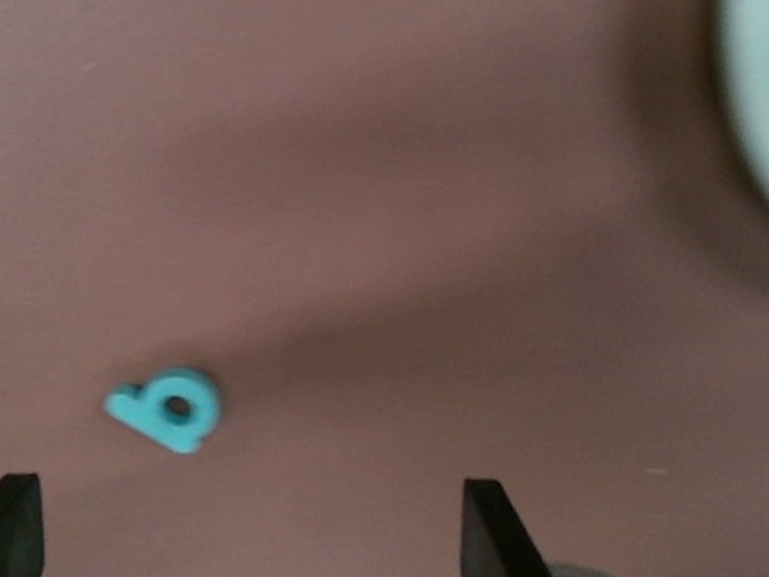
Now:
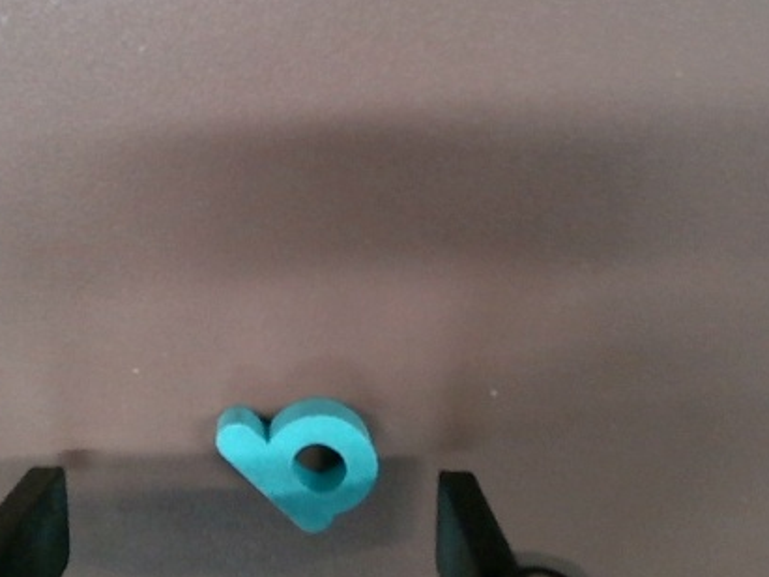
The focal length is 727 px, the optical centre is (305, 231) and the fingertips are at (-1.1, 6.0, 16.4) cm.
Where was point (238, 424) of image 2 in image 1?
[120, 394]
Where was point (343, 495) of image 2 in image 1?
[198, 425]
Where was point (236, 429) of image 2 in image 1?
[118, 398]
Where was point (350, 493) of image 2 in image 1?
[203, 423]
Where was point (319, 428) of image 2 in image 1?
[171, 385]
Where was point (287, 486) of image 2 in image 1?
[156, 425]
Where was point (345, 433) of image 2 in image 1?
[187, 386]
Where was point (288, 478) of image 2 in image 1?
[157, 420]
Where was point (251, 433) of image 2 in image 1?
[129, 398]
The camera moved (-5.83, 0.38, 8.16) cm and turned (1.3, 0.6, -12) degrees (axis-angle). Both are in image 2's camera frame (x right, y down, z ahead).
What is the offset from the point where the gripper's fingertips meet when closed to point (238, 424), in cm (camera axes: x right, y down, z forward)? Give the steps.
In image 1: (120, 394)
Lens distortion: small
Corrected for the turn = (120, 394) rotated by (-1.3, -0.6, 12) degrees = (79, 369)
Shift in x = 79 − 238 = -159 px
Pixels from centre = 79 − 305 = -226 px
Depth = (focal length × move right − pixels from centre × move ahead) ÷ shift = (727 × (-5.83) − (-226) × 8.16) ÷ (-159) = (-4238.41 − (-1844.16)) ÷ (-159) = -2394.25 ÷ (-159) = 15.1 cm
Right of the camera = (x − centre x) × depth ÷ focal length = (238 − 305) × 15.1 ÷ 727 = -1.4 cm
Down from the camera = (y − centre y) × depth ÷ focal length = (424 − 231) × 15.1 ÷ 727 = 4.0 cm
Offset = (right, down, depth) − fingertips = (-1.4, 4.0, 15.1) − (-1.1, 6.0, 16.4) = (-0.3, -2.0, -1.3) cm
Would the fingertips close on that exact spot? no
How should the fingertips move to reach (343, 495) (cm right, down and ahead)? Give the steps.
In image 1: (198, 425)
Lens distortion: small
Corrected for the turn = (198, 425) rotated by (-1.3, -0.6, 12) degrees = (150, 415)
Shift in x = 150 − 343 = -193 px
Pixels from centre = 150 − 305 = -155 px
Depth = (focal length × move right − pixels from centre × move ahead) ÷ shift = (727 × (-5.83) − (-155) × 8.16) ÷ (-193) = (-4238.41 − (-1264.8)) ÷ (-193) = -2973.61 ÷ (-193) = 15.4 cm
Right of the camera = (x − centre x) × depth ÷ focal length = (343 − 305) × 15.4 ÷ 727 = 0.8 cm
Down from the camera = (y − centre y) × depth ÷ focal length = (495 − 231) × 15.4 ÷ 727 = 5.6 cm
Offset = (right, down, depth) − fingertips = (0.8, 5.6, 15.4) − (-1.1, 6.0, 16.4) = (1.9, -0.4, -1.0) cm
Would the fingertips close on that exact spot? yes
